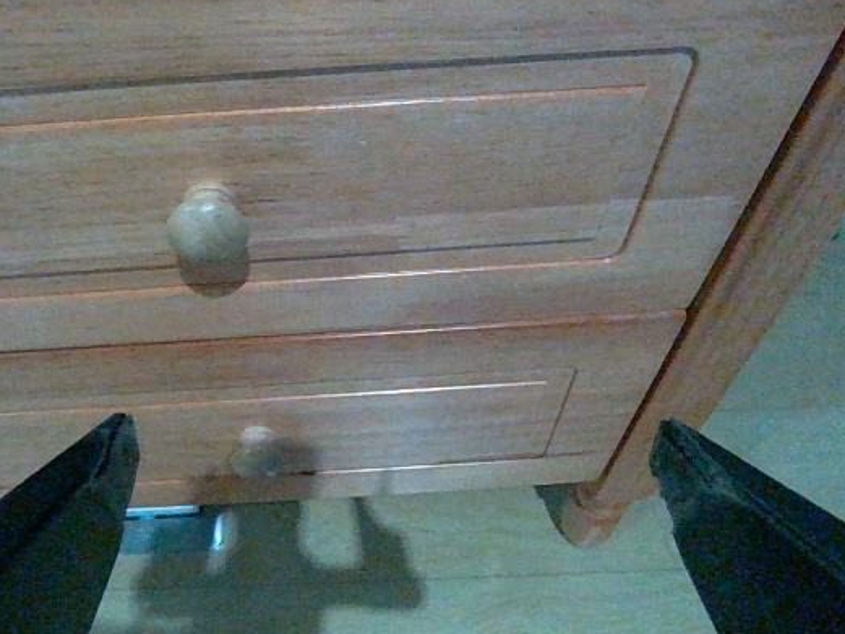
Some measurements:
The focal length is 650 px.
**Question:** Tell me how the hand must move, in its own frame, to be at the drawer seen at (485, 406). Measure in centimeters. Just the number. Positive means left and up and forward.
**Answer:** (-6.1, -12.2, 16.0)

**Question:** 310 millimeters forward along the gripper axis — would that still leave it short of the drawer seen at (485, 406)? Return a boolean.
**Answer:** false

